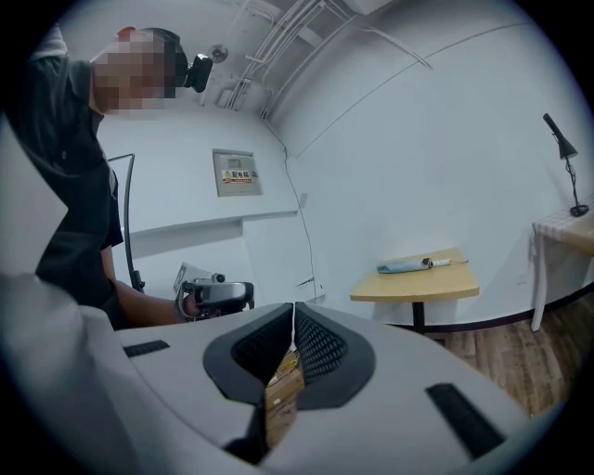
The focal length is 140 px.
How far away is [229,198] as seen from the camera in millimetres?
1155

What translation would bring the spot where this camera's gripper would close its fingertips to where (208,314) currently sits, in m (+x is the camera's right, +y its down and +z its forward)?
(-0.135, 0.071, 0.077)

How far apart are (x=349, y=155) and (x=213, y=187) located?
125.2cm

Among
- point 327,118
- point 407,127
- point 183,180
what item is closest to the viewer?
point 407,127

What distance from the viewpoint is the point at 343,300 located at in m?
1.471

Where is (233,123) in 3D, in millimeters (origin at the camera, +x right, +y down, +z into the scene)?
(-782, -1382, 1342)

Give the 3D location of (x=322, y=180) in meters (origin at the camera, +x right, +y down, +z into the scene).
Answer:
(0.263, -0.602, 1.411)

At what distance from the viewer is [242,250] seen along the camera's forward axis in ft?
4.081

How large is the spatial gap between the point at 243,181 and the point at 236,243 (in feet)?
2.080

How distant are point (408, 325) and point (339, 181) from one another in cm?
147.9

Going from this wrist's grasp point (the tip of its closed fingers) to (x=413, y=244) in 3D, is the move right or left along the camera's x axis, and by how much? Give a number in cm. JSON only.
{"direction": "right", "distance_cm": 89.5}

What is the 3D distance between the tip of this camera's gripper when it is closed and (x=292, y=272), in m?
1.337

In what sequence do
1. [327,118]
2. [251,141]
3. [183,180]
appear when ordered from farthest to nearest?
[251,141] > [327,118] > [183,180]

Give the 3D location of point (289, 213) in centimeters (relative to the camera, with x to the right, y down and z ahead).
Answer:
(-9.6, -26.2, 154.8)

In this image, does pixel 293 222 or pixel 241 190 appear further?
pixel 293 222

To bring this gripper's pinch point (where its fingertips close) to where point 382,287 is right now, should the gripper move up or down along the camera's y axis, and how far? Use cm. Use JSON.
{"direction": "down", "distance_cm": 20.8}

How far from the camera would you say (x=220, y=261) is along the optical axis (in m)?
1.107

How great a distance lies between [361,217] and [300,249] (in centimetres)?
71.2

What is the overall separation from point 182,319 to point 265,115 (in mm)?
2412

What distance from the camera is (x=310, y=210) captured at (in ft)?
5.294

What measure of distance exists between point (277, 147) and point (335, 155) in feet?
2.795

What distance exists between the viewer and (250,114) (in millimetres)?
1530

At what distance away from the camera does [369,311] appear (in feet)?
4.057

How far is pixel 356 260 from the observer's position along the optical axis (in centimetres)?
128.8

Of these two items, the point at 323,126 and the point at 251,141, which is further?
the point at 251,141

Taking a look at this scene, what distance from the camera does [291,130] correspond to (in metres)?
1.546

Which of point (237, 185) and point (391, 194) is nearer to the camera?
point (391, 194)
